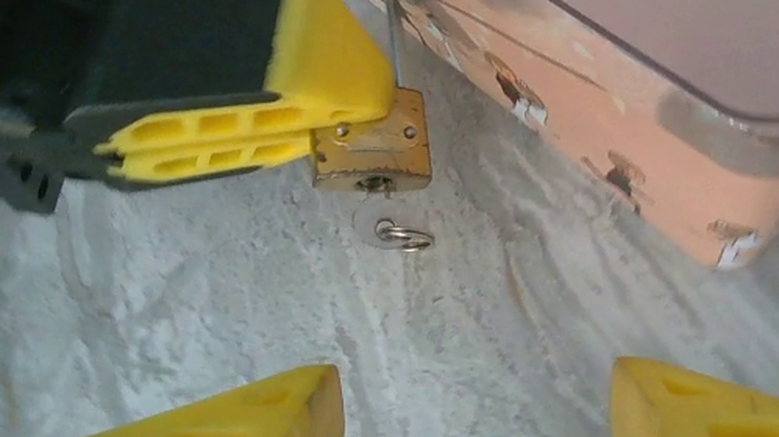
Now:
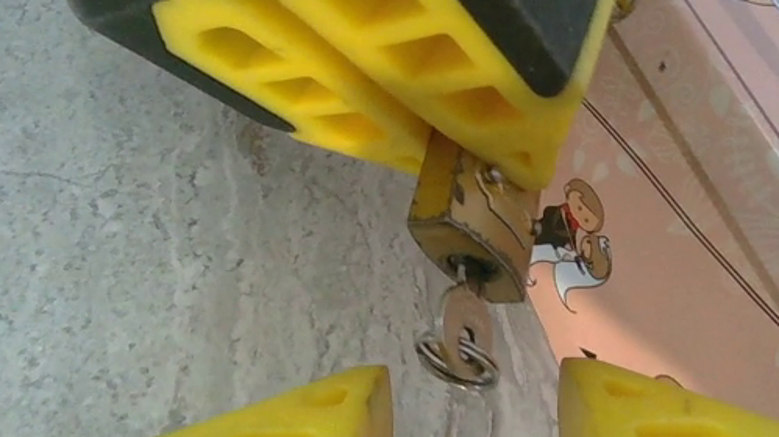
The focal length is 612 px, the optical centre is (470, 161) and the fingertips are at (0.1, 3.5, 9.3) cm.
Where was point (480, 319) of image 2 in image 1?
[393, 206]
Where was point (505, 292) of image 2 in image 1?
[410, 184]
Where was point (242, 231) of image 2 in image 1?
[331, 212]
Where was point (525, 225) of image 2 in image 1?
[397, 137]
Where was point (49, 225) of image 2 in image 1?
[238, 266]
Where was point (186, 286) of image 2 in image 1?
[315, 260]
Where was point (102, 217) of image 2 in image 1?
[259, 248]
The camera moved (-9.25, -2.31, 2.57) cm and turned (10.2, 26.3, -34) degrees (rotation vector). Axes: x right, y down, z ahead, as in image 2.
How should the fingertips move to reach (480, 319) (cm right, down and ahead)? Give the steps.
Same point in image 1: (393, 206)
Lens distortion: small
With the camera's turn undone = (393, 206) rotated by (-10.2, -26.3, 34) degrees = (25, 175)
Disparity in x = 25 − 480 = -455 px
Pixels from centre = 25 − 470 = -445 px
Depth = (focal length × move right − pixels from centre × move ahead) / disparity = (612 × (-9.25) − (-445) × 2.57) / (-455) = (-5661 − (-1143.65)) / (-455) = -4517.35 / (-455) = 9.9 cm
Right of the camera = (x − centre x) × depth / focal length = (480 − 470) × 9.9 / 612 = 0.2 cm
Down from the camera = (y − centre y) × depth / focal length = (319 − 161) × 9.9 / 612 = 2.6 cm
From the fingertips = (right, down, depth) − fingertips = (0.2, 2.6, 9.9) − (0.1, 3.5, 9.3) = (0.1, -0.9, 0.6) cm
If I closed now, would that point be between the fingertips? maybe
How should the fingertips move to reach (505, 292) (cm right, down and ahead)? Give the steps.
Same point in image 1: (410, 184)
Lens distortion: small
With the camera's turn undone = (410, 184) rotated by (-10.2, -26.3, 34) degrees = (64, 165)
Disparity in x = 64 − 505 = -441 px
Pixels from centre = 64 − 470 = -406 px
Depth = (focal length × move right − pixels from centre × move ahead) / disparity = (612 × (-9.25) − (-406) × 2.57) / (-441) = (-5661 − (-1043.42)) / (-441) = -4617.58 / (-441) = 10.5 cm
Right of the camera = (x − centre x) × depth / focal length = (505 − 470) × 10.5 / 612 = 0.6 cm
Down from the camera = (y − centre y) × depth / focal length = (292 − 161) × 10.5 / 612 = 2.2 cm
From the fingertips = (right, down, depth) − fingertips = (0.6, 2.2, 10.5) − (0.1, 3.5, 9.3) = (0.5, -1.3, 1.2) cm
If I closed now, would that point be between the fingertips? no
